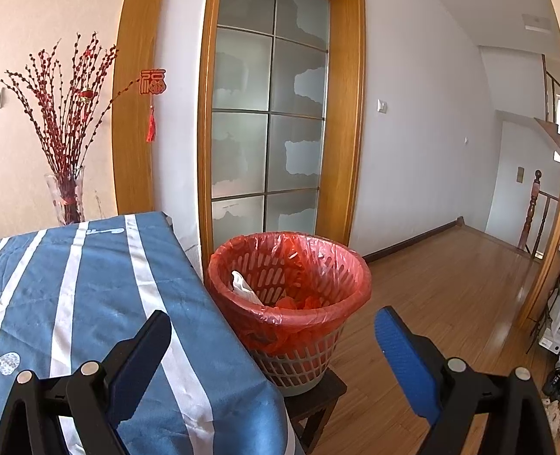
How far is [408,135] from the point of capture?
190.1cm

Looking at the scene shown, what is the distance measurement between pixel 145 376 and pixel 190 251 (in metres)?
1.19

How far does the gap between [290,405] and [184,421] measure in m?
0.35

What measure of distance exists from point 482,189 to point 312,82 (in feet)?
12.98

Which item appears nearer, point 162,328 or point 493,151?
point 162,328

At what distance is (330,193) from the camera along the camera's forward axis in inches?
71.79

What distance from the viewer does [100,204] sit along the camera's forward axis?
902 mm

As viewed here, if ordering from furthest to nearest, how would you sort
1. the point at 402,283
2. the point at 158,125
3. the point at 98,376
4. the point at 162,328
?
the point at 402,283, the point at 158,125, the point at 162,328, the point at 98,376

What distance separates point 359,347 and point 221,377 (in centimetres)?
120.7

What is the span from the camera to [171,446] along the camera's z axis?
171 millimetres

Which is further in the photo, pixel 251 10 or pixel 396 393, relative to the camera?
pixel 251 10

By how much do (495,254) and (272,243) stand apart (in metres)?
3.31

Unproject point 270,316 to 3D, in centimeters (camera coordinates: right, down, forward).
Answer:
(-1.3, 11.6, 33.4)

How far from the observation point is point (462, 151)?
2679 mm

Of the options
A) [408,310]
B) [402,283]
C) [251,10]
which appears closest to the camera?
[251,10]

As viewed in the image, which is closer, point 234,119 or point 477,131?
point 234,119

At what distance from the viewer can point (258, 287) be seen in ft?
1.94

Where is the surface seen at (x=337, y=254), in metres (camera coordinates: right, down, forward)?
(0.120, 0.055, 0.540)

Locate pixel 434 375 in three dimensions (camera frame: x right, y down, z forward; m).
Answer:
(0.049, 0.046, 0.064)

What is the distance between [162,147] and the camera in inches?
38.63

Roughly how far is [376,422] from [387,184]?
1631 millimetres

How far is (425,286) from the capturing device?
1807 mm

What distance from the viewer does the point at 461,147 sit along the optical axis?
2.63 meters
